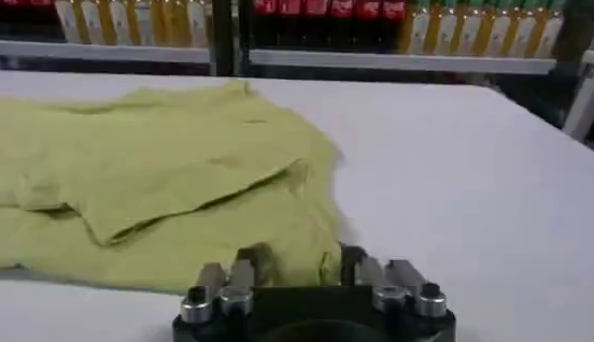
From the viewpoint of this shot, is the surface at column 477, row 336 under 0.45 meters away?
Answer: yes
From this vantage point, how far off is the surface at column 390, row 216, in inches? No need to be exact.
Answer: Close to 11 inches.
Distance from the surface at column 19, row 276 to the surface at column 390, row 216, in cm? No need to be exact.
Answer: My estimate is 25 centimeters.
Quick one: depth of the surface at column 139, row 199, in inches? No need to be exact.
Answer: 11 inches or so.
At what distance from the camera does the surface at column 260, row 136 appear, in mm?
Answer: It's about 388 millimeters away.
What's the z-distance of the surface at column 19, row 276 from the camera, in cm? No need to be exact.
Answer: 21 centimeters, roughly.
